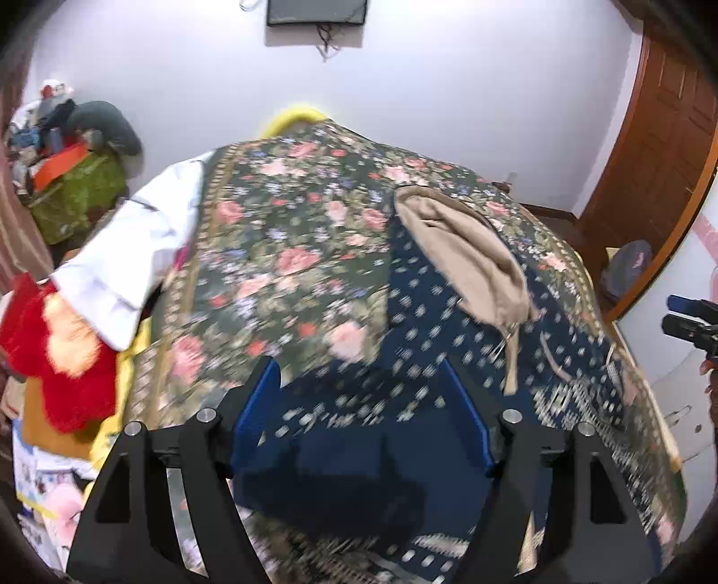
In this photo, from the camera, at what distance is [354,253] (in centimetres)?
40.9

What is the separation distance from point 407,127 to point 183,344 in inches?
53.46

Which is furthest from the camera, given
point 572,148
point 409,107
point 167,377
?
point 572,148

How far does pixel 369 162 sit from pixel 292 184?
0.179 m

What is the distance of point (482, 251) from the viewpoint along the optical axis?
349mm

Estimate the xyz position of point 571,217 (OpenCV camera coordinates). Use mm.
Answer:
(1793, -610, 1771)

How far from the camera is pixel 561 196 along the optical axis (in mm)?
1643

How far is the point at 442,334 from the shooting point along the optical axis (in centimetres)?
29.0

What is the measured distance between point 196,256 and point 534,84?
1.762 m

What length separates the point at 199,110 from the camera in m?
0.923

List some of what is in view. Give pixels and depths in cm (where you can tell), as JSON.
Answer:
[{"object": "plain navy sleeve", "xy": [359, 467], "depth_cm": 22.5}, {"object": "red plush toy", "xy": [59, 355]}, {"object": "hood", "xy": [467, 261], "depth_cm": 35.4}, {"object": "white folded cloth", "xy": [121, 261]}]

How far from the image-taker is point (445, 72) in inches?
38.25

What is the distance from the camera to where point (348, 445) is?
0.788 feet

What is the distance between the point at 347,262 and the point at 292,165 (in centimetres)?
26.2

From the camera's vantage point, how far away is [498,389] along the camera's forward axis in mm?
262

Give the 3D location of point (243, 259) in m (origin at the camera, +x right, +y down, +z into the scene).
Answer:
(-0.169, -0.044, 0.379)

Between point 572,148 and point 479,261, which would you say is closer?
point 479,261

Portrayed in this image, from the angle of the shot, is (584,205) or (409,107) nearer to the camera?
(409,107)
